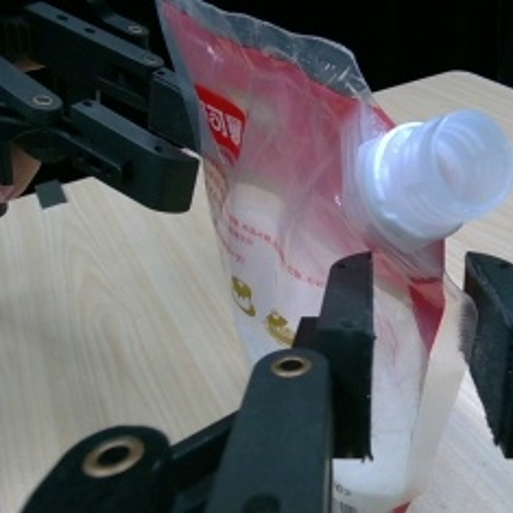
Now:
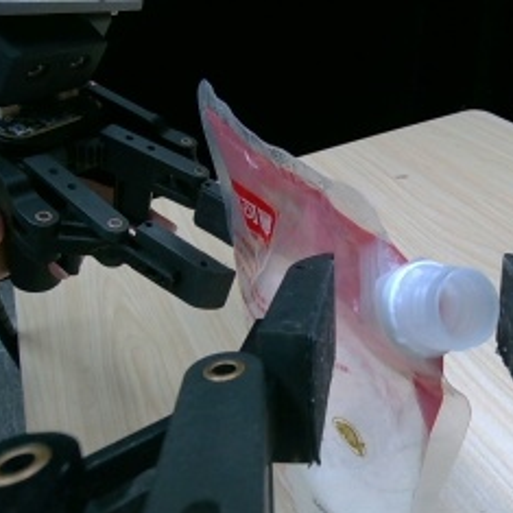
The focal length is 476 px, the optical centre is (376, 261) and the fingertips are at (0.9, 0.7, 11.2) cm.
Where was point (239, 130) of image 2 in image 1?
[197, 10]
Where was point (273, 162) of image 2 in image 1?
[237, 42]
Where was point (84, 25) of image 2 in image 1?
out of view
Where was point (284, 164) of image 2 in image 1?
[248, 38]
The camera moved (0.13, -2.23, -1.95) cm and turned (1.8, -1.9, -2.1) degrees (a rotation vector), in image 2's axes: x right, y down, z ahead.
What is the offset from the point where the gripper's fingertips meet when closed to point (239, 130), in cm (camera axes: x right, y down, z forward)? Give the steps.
In image 1: (197, 10)
Lens distortion: small
With the camera's turn undone = (197, 10) rotated by (-1.8, 1.9, 2.1) degrees = (226, 26)
Parallax in y = 26 − 130 = -104 px
Pixels from centre = 26 − 261 = -235 px
Depth = (focal length × move down − pixels from centre × move ahead) / parallax = (476 × (-2.23) − (-235) × (-1.95)) / (-104) = (-1061.48 − 458.25) / (-104) = -1519.73 / (-104) = 14.6 cm
Right of the camera = (x − centre x) × depth / focal length = (239 − 376) × 14.6 / 476 = -4.2 cm
Down from the camera = (y − centre y) × depth / focal length = (130 − 261) × 14.6 / 476 = -4.0 cm
From the fingertips = (right, down, depth) − fingertips = (-4.2, -4.0, 14.6) − (0.9, 0.7, 11.2) = (-5.1, -4.7, 3.4) cm
Would closing now pinch that exact spot? no
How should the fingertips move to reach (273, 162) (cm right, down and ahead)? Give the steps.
In image 1: (237, 42)
Lens distortion: small
With the camera's turn undone = (237, 42) rotated by (-1.8, 1.9, 2.1) degrees = (263, 57)
Parallax in y = 57 − 162 = -105 px
Pixels from centre = 57 − 261 = -204 px
Depth = (focal length × move down − pixels from centre × move ahead) / parallax = (476 × (-2.23) − (-204) × (-1.95)) / (-105) = (-1061.48 − 397.8) / (-105) = -1459.28 / (-105) = 13.9 cm
Right of the camera = (x − centre x) × depth / focal length = (273 − 376) × 13.9 / 476 = -3.0 cm
Down from the camera = (y − centre y) × depth / focal length = (162 − 261) × 13.9 / 476 = -2.9 cm
From the fingertips = (right, down, depth) − fingertips = (-3.0, -2.9, 13.9) − (0.9, 0.7, 11.2) = (-3.9, -3.6, 2.7) cm
Would closing now pinch that exact spot? no
